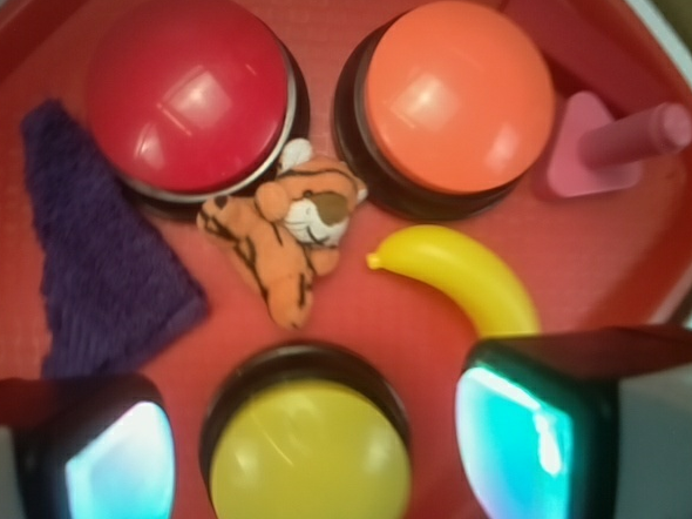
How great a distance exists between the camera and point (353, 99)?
142 mm

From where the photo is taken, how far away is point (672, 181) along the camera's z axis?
190 mm

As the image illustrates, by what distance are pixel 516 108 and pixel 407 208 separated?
0.05m

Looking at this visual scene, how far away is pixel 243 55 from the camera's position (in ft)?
0.42

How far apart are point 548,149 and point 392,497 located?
154 mm

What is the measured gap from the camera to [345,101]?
0.481 ft

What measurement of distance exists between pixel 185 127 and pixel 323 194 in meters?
0.05

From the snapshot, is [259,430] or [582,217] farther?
[582,217]

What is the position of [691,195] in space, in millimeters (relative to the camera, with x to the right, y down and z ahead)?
(176, -32, 190)

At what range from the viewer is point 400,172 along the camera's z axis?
0.14 metres

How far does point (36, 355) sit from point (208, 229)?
0.10 meters

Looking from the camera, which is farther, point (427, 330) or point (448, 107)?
point (427, 330)

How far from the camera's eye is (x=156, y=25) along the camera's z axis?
0.12 metres

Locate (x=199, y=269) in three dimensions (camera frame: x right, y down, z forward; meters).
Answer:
(-0.060, 0.004, 0.157)

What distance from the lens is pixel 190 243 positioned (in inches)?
6.16

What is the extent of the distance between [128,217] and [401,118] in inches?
4.23

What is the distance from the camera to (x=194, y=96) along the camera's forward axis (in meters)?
0.12

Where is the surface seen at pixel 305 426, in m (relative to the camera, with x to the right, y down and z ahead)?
(-0.013, 0.057, 0.129)

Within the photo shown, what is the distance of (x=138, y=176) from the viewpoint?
0.12 meters

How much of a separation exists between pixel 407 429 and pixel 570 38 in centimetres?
18.3

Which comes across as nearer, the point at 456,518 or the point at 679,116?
the point at 679,116
